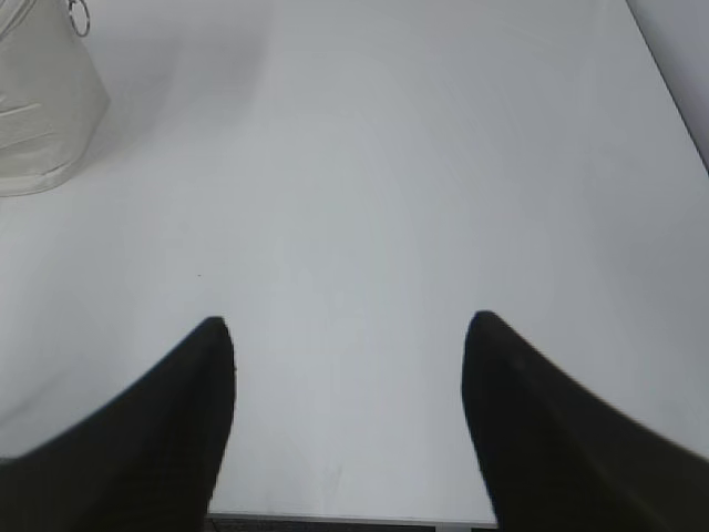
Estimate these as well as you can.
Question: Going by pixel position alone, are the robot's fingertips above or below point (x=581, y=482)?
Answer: above

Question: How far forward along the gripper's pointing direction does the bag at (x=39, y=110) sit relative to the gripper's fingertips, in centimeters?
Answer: 28.7

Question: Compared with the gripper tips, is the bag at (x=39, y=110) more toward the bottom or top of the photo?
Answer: top

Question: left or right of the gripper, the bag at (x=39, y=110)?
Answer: left

